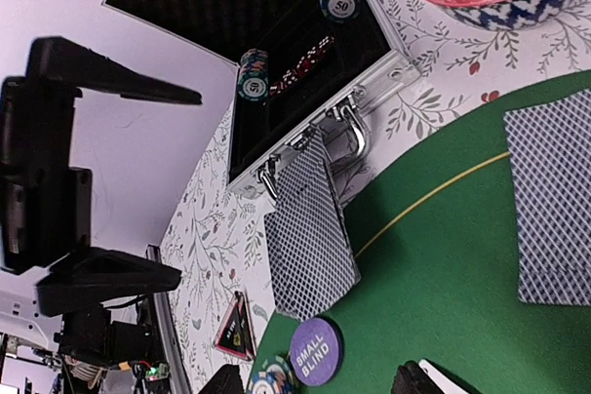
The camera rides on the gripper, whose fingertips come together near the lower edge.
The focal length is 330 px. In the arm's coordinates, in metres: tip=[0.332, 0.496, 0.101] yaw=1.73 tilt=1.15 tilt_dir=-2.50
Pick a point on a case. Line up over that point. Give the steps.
Case: pixel (226, 15)
Where the gripper would land: (441, 367)
Offset right in the picture ~ -0.136 m
Offset up in the picture ~ 0.385 m
Picture right, in the arm's axes = (cos(yaw), sin(yaw)) = (cos(1.73), sin(1.73)) = (-0.159, 0.987)
Picture up, in the arm's axes = (-sin(yaw), cos(yaw)) = (-0.987, -0.159)
Move = offset right * picture right + offset up * picture up = -0.136 * (-0.159, 0.987) + 0.385 * (-0.987, -0.159) = (-0.358, -0.195) m
Target = tip + move = (0.332, 0.496) + (-0.358, -0.195) = (-0.026, 0.301) m
Distance to move = sqrt((-0.358)**2 + (-0.195)**2) = 0.408 m
Lined up to begin with (within 0.02 m)? 0.408 >= 0.02, so no
